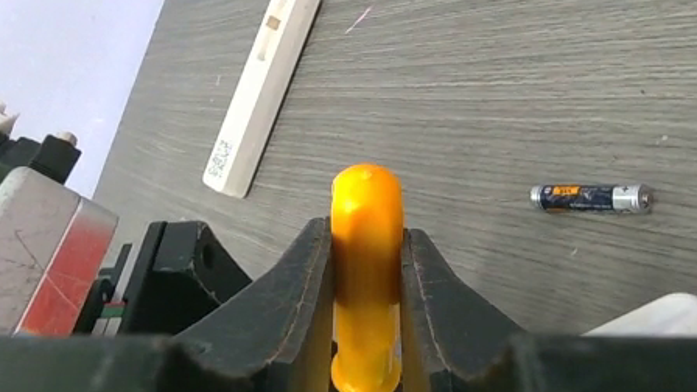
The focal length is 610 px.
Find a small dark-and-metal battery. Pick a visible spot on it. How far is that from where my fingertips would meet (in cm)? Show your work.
Where the fingertips would meet: pixel (367, 237), depth ≈ 14.9 cm
Small dark-and-metal battery: pixel (627, 199), depth ≈ 19.8 cm
Forward = object depth - fingertip depth = 19.8 - 14.9 = 4.9 cm
Right of the fingertips ≈ 8.4 cm
Down from the fingertips ≈ -0.6 cm
Straight-line distance = sqrt(forward^2 + right^2 + down^2) = sqrt(4.9^2 + 8.4^2 + (-0.6)^2) = 9.7 cm
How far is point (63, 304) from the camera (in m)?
0.12
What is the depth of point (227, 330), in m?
0.08
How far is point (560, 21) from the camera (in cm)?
25.3
